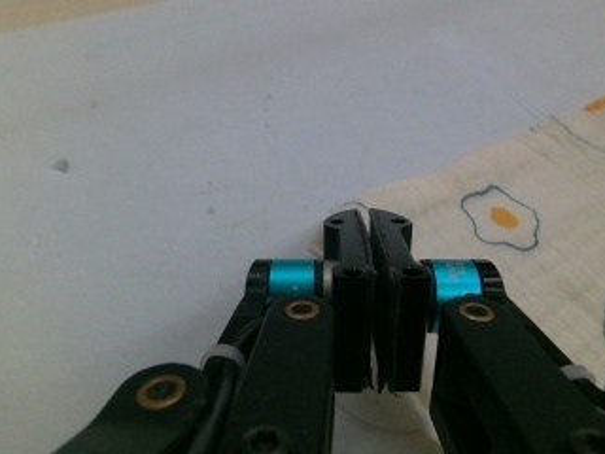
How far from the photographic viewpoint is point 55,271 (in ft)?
0.44

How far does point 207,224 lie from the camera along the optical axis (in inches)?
5.75

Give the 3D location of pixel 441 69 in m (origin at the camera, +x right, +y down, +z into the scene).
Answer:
(0.070, -0.080, 0.204)

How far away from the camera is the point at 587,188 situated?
165 mm

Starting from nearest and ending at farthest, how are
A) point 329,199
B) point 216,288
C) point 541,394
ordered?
point 541,394 → point 216,288 → point 329,199

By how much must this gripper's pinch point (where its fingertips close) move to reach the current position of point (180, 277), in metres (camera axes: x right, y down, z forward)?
(-0.055, 0.009, 0.022)

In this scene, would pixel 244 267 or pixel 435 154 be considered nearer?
pixel 244 267

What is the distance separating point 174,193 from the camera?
0.502 ft

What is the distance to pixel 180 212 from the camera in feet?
0.49

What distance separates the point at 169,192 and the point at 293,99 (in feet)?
0.23

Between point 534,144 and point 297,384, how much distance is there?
0.17 m

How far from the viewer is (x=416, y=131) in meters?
0.18

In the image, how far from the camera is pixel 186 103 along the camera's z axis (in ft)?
0.59

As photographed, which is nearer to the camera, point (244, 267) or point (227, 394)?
point (227, 394)

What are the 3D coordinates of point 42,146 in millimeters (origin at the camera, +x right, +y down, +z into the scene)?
(-100, -31, 162)

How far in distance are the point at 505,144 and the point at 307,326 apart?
0.15 metres

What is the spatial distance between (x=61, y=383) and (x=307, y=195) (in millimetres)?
96

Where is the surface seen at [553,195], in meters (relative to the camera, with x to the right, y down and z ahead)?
(0.102, -0.013, 0.161)

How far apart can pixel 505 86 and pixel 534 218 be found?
0.08m

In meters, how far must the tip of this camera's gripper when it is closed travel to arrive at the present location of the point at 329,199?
0.05

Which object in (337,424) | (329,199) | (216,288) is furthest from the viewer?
(329,199)

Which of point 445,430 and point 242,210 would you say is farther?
point 242,210

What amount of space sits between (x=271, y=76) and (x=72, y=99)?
0.281ft

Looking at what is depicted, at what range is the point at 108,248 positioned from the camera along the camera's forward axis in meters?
0.14

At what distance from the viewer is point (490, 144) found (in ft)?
0.58

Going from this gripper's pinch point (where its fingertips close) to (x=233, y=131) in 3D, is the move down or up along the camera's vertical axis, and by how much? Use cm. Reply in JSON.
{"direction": "up", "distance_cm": 4.7}

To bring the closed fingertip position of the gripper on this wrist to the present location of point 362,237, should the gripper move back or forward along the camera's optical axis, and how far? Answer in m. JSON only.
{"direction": "back", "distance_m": 0.018}
